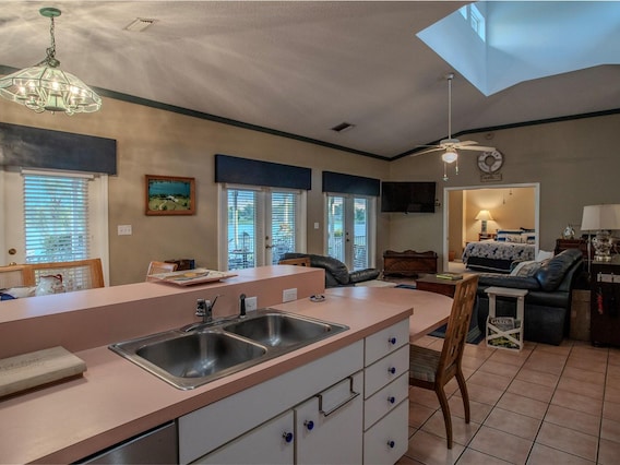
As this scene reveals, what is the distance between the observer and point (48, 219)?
3.72 metres

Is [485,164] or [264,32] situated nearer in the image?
[264,32]

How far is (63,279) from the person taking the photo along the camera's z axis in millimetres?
2582

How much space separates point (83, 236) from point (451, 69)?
15.5 ft

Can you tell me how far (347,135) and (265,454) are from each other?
5.95 meters

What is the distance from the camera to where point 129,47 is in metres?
3.31

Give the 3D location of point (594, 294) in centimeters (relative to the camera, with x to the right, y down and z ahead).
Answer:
(296, 64, 379)

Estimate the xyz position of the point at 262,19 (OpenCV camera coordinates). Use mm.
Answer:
(-401, -1808, 3118)

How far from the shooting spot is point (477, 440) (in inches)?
90.5

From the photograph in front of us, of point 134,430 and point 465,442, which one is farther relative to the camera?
point 465,442

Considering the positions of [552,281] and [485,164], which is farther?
[485,164]

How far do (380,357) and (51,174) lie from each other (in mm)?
3708

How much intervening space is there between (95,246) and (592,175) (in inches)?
304

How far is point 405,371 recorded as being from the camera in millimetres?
1998

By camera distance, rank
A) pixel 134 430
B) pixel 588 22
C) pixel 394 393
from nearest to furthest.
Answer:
pixel 134 430 < pixel 394 393 < pixel 588 22

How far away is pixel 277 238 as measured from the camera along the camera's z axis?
6.06 m

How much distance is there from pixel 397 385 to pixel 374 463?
376mm

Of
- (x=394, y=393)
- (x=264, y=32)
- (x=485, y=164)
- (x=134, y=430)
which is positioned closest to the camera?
(x=134, y=430)

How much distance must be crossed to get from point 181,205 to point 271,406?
12.6 feet

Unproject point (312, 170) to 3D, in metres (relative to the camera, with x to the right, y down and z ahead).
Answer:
(0.05, -1.10, 6.56)

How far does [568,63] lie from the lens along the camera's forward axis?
4849 mm

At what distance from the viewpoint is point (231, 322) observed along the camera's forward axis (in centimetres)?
174

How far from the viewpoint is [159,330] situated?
5.20ft
